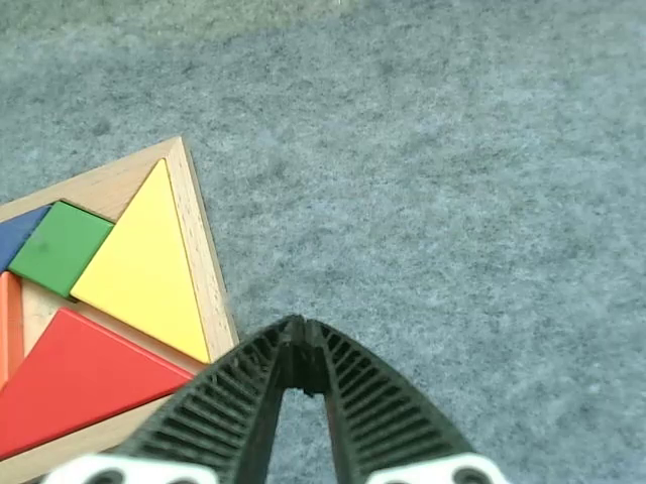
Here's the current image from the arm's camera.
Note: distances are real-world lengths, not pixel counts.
the spot at pixel x=19, y=127 to the spot at pixel x=154, y=391 dist: 17.2 cm
the spot at pixel x=470, y=66 depth: 20.7 cm
viewer distance to the spot at pixel x=180, y=232: 18.3 cm
camera distance difference the spot at pixel x=19, y=127 vs the spot at pixel x=154, y=391: 8.0 cm
